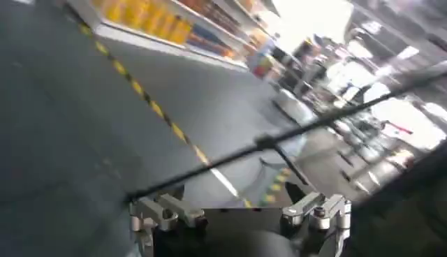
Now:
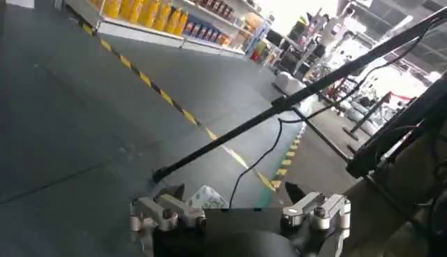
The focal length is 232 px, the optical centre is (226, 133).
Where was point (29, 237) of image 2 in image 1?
out of view
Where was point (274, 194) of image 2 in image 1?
out of view
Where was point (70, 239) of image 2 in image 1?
out of view
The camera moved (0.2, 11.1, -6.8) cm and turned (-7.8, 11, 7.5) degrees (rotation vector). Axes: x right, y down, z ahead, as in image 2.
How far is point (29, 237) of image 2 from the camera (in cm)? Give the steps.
Same point in image 1: out of view, so can't triangulate
Estimated depth ≈ 46.1 cm
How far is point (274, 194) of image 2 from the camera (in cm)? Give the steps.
Same point in image 1: out of view, so can't triangulate
Estimated depth ≈ 109.9 cm
